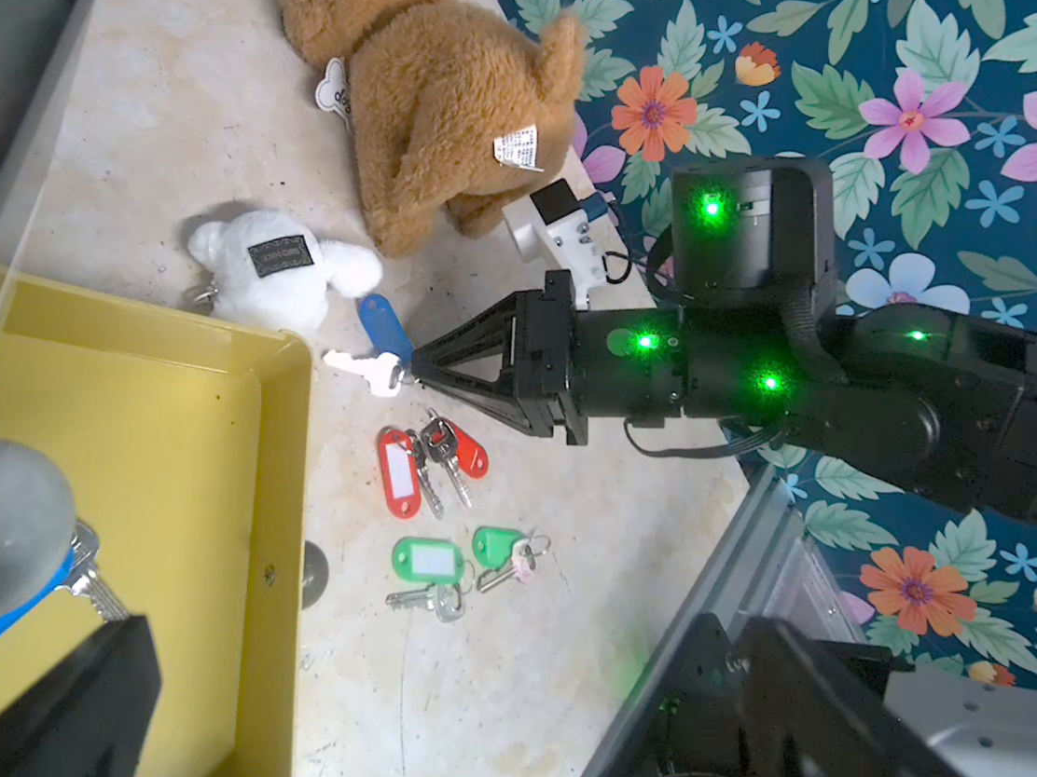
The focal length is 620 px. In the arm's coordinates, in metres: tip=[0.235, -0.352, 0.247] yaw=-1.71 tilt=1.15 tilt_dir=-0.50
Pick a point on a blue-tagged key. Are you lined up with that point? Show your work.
Blue-tagged key: pixel (382, 326)
Going straight down, the gripper lands at: (105, 687)
Offset right in the picture ≈ 0.113 m
Offset up in the picture ≈ 0.190 m
Picture right, in the arm's axes = (cos(yaw), sin(yaw)) = (cos(-1.71), sin(-1.71)) = (-0.139, -0.990)
Picture up, in the arm's axes = (-sin(yaw), cos(yaw)) = (0.990, -0.139)
Move = offset right * picture right + offset up * picture up = 0.113 * (-0.139, -0.990) + 0.190 * (0.990, -0.139) = (0.172, -0.138) m
Target = tip + move = (0.235, -0.352) + (0.172, -0.138) = (0.407, -0.490) m
Distance to move = sqrt(0.172^2 + (-0.138)^2) = 0.221 m
Lined up (within 0.02 m)? 0.221 >= 0.02, so no
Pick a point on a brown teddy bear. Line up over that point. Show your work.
Brown teddy bear: pixel (450, 81)
Going straight down, the gripper lands at: (105, 687)
Offset right in the picture ≈ 0.087 m
Offset up in the picture ≈ 0.289 m
Picture right, in the arm's axes = (cos(yaw), sin(yaw)) = (cos(-1.71), sin(-1.71)) = (-0.139, -0.990)
Picture up, in the arm's axes = (-sin(yaw), cos(yaw)) = (0.990, -0.139)
Move = offset right * picture right + offset up * picture up = 0.087 * (-0.139, -0.990) + 0.289 * (0.990, -0.139) = (0.274, -0.126) m
Target = tip + move = (0.235, -0.352) + (0.274, -0.126) = (0.509, -0.478) m
Distance to move = sqrt(0.274^2 + (-0.126)^2) = 0.302 m
Already lined up (within 0.02 m)? 0.302 >= 0.02, so no
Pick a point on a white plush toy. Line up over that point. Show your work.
White plush toy: pixel (270, 264)
Going straight down, the gripper lands at: (105, 687)
Offset right in the picture ≈ 0.023 m
Offset up in the picture ≈ 0.180 m
Picture right, in the arm's axes = (cos(yaw), sin(yaw)) = (cos(-1.71), sin(-1.71)) = (-0.139, -0.990)
Picture up, in the arm's axes = (-sin(yaw), cos(yaw)) = (0.990, -0.139)
Move = offset right * picture right + offset up * picture up = 0.023 * (-0.139, -0.990) + 0.180 * (0.990, -0.139) = (0.175, -0.048) m
Target = tip + move = (0.235, -0.352) + (0.175, -0.048) = (0.410, -0.400) m
Distance to move = sqrt(0.175^2 + (-0.048)^2) = 0.181 m
Already lined up (within 0.02 m)? 0.181 >= 0.02, so no
